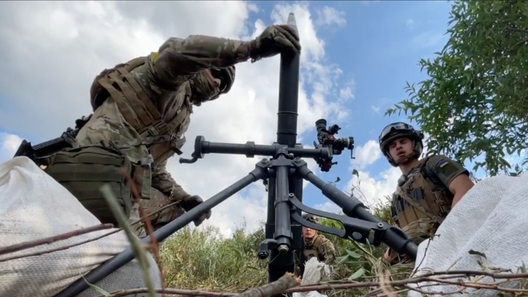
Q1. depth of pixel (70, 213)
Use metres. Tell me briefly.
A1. Roughly 1.68 m from the viewpoint.

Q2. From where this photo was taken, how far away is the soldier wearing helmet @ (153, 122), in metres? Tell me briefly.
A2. Depth: 2.55 m.

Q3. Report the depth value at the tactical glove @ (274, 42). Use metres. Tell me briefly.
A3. 2.26 m.

